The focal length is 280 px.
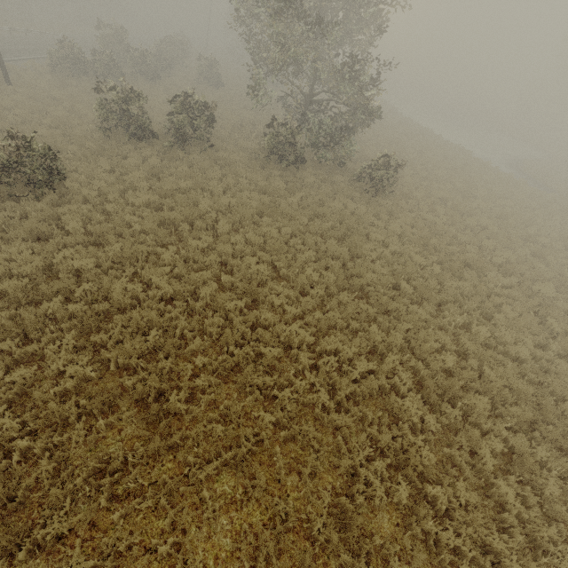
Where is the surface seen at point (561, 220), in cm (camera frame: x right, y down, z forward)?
(1852, -424, 1897)

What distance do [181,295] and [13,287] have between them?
12.7ft

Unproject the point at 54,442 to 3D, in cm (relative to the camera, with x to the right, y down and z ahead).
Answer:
(-423, 292, 523)

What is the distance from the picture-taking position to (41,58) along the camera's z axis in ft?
83.8

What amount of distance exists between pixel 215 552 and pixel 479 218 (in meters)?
20.2

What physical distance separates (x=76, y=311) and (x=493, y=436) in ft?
35.8

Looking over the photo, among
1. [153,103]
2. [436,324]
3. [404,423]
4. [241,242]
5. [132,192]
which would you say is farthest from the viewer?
[153,103]

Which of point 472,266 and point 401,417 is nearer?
point 401,417

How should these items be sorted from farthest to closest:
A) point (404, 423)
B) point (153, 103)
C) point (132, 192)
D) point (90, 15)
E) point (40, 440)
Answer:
point (90, 15), point (153, 103), point (132, 192), point (404, 423), point (40, 440)

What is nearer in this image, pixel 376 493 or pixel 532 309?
pixel 376 493

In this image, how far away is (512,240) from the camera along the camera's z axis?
51.0 ft

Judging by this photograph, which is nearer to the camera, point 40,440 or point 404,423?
point 40,440

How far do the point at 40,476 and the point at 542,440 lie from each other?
10.9 metres

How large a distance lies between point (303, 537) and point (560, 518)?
18.2 feet

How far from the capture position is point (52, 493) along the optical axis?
178 inches

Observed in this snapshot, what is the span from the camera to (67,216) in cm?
971

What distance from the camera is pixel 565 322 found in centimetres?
1088

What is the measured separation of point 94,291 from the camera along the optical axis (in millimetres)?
7816

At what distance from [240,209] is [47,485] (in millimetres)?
10185

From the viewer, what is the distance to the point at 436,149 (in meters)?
27.1

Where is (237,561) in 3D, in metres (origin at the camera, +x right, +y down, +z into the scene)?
(-0.78, 4.62, 4.73)

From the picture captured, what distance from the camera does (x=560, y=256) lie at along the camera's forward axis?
15.6 meters

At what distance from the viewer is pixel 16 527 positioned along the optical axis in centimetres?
454
